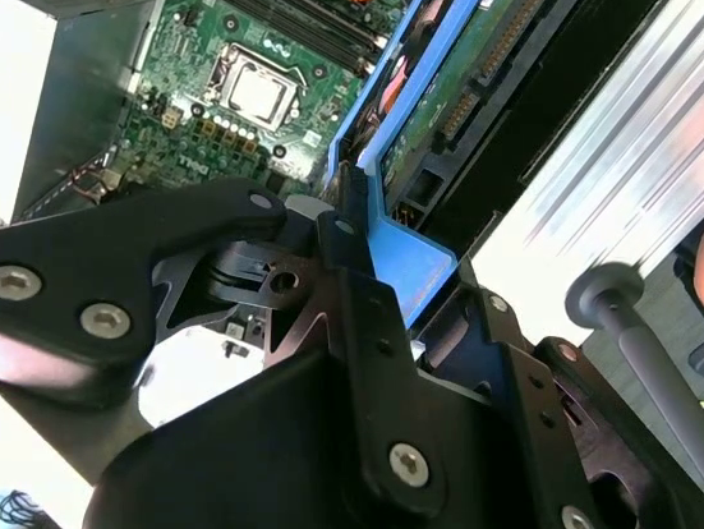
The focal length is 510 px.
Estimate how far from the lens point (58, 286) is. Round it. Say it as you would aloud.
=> Seven centimetres.
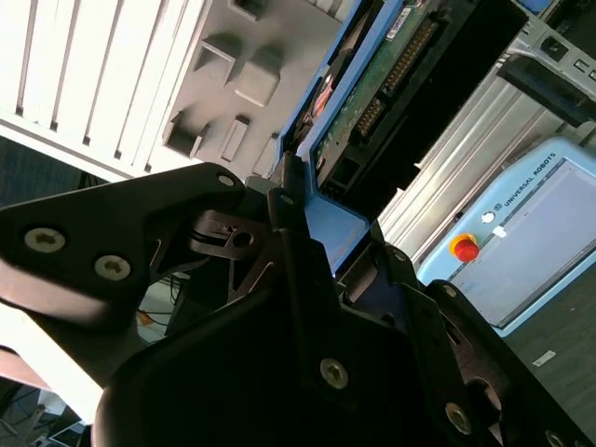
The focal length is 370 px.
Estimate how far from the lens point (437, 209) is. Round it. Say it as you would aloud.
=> Fifty-one centimetres.
